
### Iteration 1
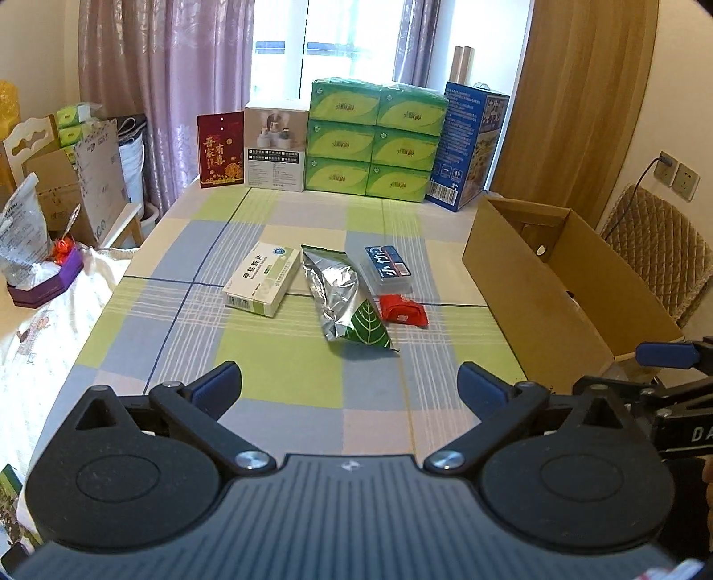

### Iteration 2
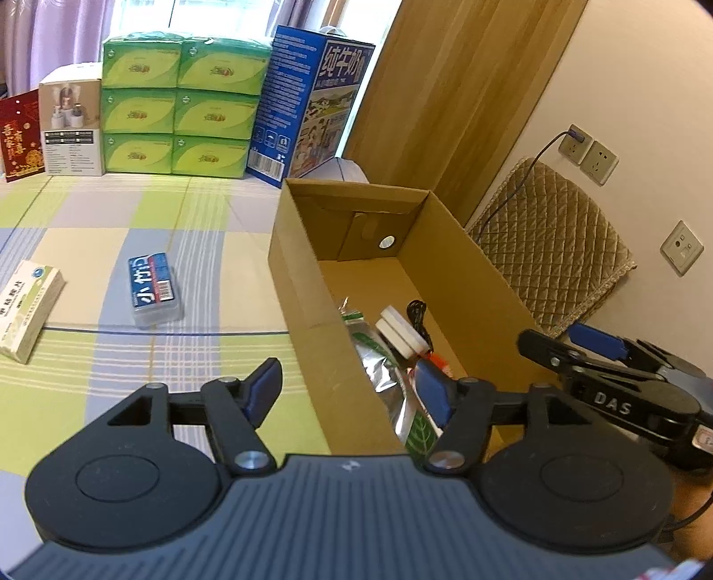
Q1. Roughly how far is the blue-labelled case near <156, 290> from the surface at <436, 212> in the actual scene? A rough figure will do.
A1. about 36 centimeters

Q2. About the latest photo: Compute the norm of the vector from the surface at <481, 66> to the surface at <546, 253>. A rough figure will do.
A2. about 48 centimeters

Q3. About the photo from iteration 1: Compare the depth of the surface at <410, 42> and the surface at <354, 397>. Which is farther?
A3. the surface at <410, 42>

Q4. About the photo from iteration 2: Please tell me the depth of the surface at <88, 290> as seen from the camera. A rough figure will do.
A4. about 31 centimeters

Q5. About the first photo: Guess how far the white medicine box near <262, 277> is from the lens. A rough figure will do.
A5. about 43 centimeters

